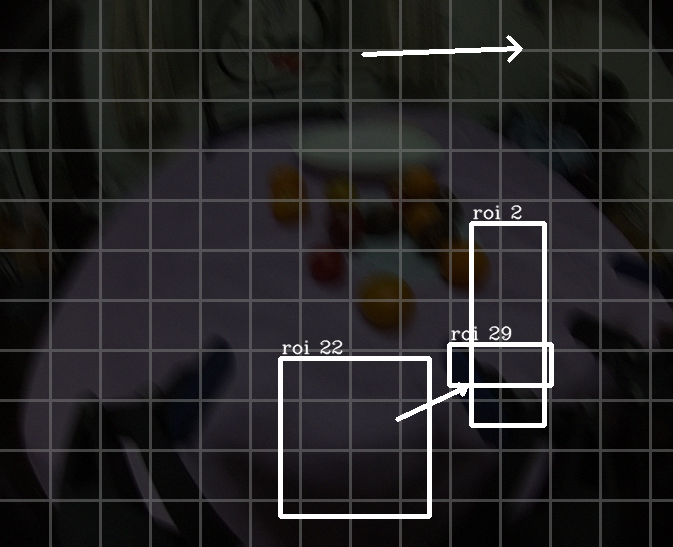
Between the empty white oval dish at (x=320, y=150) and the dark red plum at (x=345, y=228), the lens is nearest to the dark red plum.
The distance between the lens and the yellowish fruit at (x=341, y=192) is 0.282 m.
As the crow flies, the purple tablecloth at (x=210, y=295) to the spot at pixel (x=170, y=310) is 0.044 m.
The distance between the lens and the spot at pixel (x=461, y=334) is 0.172 m.
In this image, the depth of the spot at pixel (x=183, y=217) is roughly 0.308 m.
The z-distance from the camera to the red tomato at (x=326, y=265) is 0.207 m.
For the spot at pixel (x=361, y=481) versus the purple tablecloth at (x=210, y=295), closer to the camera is the spot at pixel (x=361, y=481).
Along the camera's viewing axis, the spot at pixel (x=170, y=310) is 0.198 m out.
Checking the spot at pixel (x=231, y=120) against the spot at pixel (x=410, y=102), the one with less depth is the spot at pixel (x=231, y=120).
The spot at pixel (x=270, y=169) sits 0.404 m from the camera.
